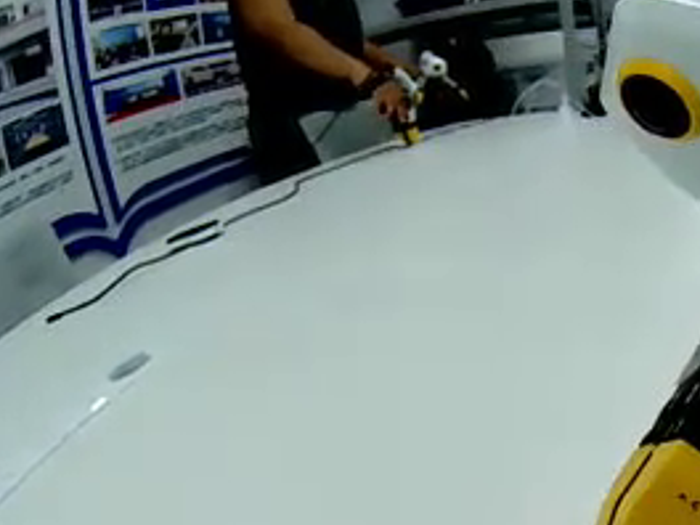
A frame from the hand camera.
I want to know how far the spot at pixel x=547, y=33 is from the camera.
270.2 cm
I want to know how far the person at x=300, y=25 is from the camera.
129.4 cm
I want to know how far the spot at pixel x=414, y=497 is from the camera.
19.9 cm
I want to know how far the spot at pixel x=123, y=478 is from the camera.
28.0 cm
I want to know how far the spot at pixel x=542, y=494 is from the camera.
17.8 cm
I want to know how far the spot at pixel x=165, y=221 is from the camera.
243.5 cm
